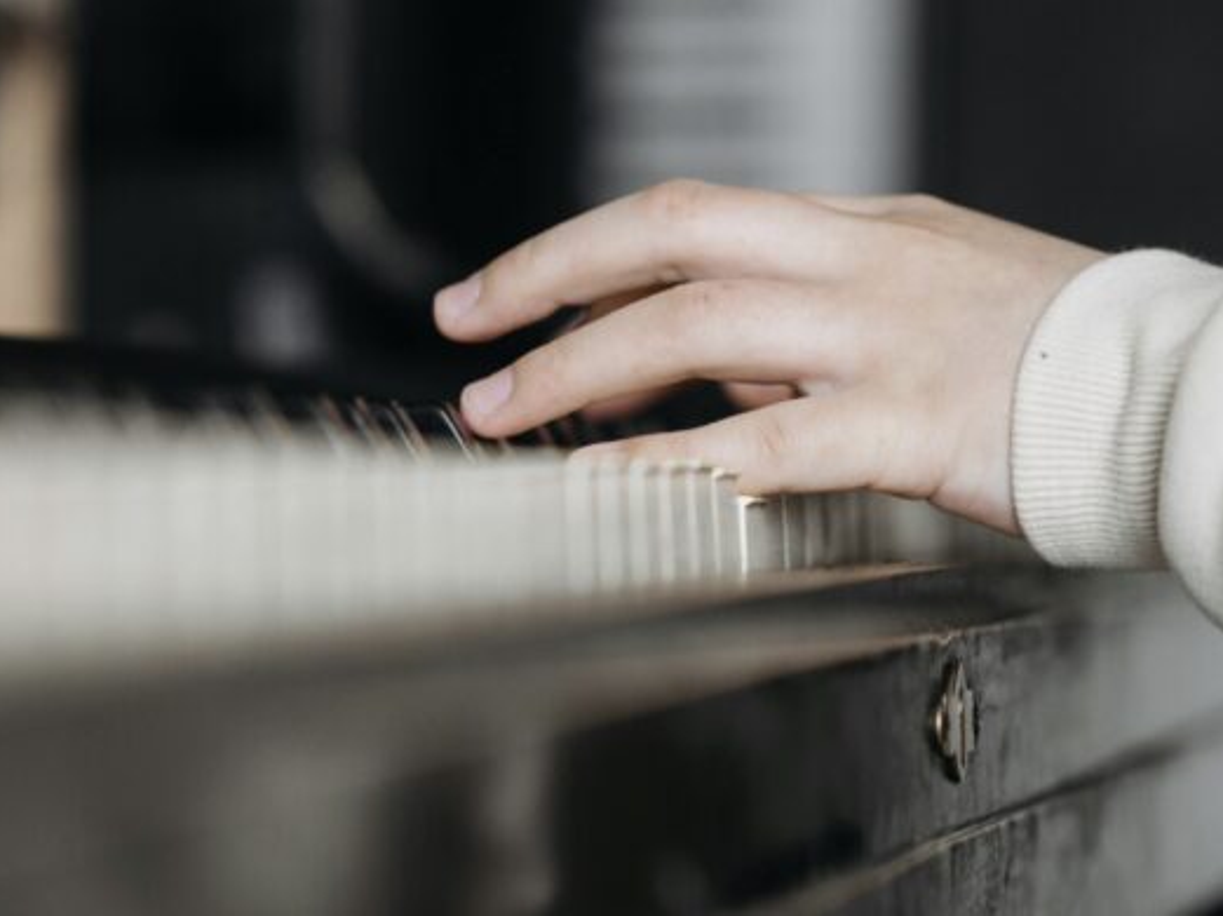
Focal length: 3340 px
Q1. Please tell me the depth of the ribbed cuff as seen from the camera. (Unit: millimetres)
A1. 770 millimetres

